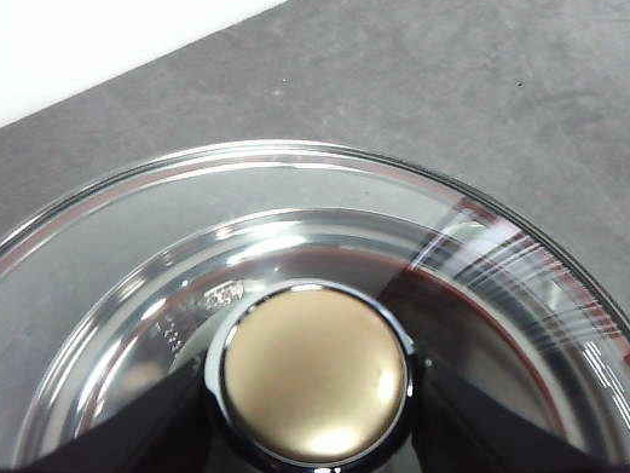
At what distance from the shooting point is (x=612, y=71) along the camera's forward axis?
607 millimetres

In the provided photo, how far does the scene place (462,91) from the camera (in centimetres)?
59.0

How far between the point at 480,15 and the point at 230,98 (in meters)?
0.333

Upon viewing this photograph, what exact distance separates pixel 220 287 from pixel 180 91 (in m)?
0.449

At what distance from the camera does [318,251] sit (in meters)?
0.200

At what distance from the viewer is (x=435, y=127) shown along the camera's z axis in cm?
55.4

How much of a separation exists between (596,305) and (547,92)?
1.532 ft

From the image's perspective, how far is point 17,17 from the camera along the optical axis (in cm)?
50.3

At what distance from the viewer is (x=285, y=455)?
0.096 m

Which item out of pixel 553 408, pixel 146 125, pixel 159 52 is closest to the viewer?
pixel 553 408

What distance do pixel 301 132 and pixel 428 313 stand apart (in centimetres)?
38.8

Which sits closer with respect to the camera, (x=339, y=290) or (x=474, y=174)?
(x=339, y=290)

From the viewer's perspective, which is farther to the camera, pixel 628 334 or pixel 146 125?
pixel 146 125

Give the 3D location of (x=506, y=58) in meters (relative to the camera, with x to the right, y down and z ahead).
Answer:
(0.214, -0.199, 0.626)

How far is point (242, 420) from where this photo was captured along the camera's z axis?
10.0 cm

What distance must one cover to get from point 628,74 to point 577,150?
0.148 meters

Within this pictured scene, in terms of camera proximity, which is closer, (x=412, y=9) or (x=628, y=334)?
(x=628, y=334)

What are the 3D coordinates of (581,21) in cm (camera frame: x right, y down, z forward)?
(31.9, -25.8, 67.3)

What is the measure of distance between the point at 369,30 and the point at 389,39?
3.0 centimetres

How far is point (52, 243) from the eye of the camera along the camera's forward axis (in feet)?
0.616

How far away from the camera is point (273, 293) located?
0.381ft

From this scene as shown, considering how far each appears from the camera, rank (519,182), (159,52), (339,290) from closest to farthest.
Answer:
1. (339,290)
2. (519,182)
3. (159,52)

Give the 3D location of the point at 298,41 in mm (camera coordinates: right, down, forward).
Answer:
(-20, -229, 656)
